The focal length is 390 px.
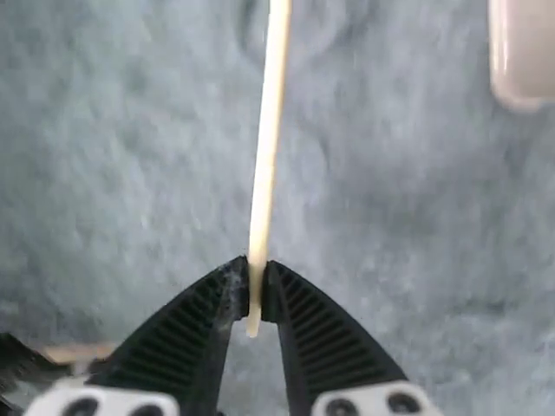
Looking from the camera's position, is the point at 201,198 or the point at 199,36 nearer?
the point at 199,36

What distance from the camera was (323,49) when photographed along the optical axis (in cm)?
16.5

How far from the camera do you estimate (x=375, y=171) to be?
18.4 centimetres

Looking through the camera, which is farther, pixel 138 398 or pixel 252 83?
pixel 252 83

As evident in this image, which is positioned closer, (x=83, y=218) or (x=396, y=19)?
(x=396, y=19)

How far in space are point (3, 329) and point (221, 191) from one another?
14.6 cm

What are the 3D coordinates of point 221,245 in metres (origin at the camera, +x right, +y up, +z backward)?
(-0.032, -0.019, -0.196)

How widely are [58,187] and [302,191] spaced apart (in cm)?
11.4

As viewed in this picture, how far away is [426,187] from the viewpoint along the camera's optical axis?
0.618 feet

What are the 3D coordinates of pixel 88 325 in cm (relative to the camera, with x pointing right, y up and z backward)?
(-10.7, -6.3, -21.2)

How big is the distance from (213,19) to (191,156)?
0.058m

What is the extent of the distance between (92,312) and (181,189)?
8.8 centimetres

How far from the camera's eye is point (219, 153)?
17.9cm

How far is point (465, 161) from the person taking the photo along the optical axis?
7.25 inches

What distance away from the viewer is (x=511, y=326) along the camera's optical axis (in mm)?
217

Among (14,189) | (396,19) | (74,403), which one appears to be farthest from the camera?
(14,189)

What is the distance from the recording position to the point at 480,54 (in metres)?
0.167

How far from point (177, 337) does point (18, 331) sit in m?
0.173

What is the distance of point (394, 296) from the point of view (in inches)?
8.24

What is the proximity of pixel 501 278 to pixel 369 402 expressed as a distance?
166 mm

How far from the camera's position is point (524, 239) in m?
0.200

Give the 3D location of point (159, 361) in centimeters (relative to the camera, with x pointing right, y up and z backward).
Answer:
(-2.8, -3.4, -8.6)

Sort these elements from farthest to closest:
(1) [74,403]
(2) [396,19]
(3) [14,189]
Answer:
1. (3) [14,189]
2. (2) [396,19]
3. (1) [74,403]
